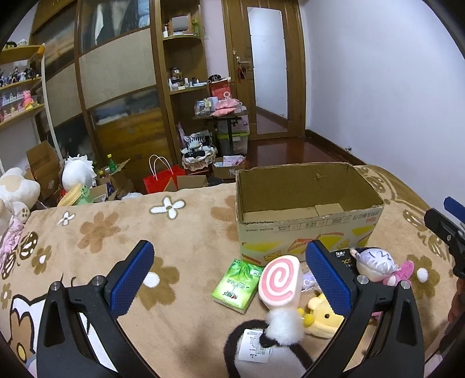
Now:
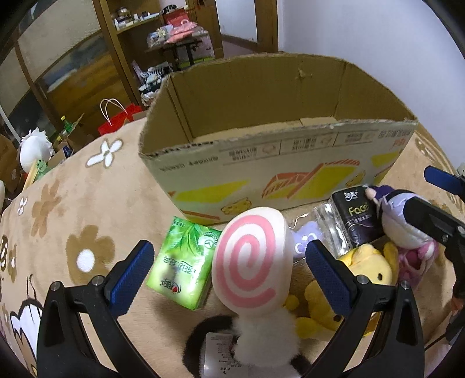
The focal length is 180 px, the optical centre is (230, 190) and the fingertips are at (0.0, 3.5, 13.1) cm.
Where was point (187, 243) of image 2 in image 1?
[243, 272]
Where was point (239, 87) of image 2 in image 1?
[279, 184]
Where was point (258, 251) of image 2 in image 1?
[285, 274]
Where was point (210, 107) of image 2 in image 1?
[259, 195]
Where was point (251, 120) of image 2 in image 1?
[284, 205]
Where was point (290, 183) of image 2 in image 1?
[303, 245]
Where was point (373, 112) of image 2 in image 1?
[360, 200]
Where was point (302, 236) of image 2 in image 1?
[308, 275]
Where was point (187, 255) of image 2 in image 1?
[242, 278]
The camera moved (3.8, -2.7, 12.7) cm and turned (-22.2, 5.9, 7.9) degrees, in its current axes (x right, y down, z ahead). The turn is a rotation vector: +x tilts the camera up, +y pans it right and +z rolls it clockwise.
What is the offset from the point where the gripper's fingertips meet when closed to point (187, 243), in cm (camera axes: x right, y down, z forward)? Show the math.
In image 1: (243, 272)
Lens distortion: too large to triangulate
Depth ≈ 14.5 cm
Right of the camera ≈ -3.7 cm
Down from the camera ≈ 4.5 cm
From the fingertips = (right, down, depth) - fingertips = (-3.7, 4.5, 14.5) - (0.0, 3.5, 13.1) = (-3.7, 1.0, 1.4) cm
Between the fingers? maybe
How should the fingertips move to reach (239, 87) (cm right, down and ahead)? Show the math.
In image 1: (279, 184)
Lens distortion: too large to triangulate
Depth ≈ 19.7 cm
Right of the camera ≈ 1.2 cm
Down from the camera ≈ -12.7 cm
From the fingertips = (right, down, depth) - fingertips = (1.2, -12.7, 19.7) - (0.0, 3.5, 13.1) = (1.2, -16.2, 6.6) cm
Between the fingers? no
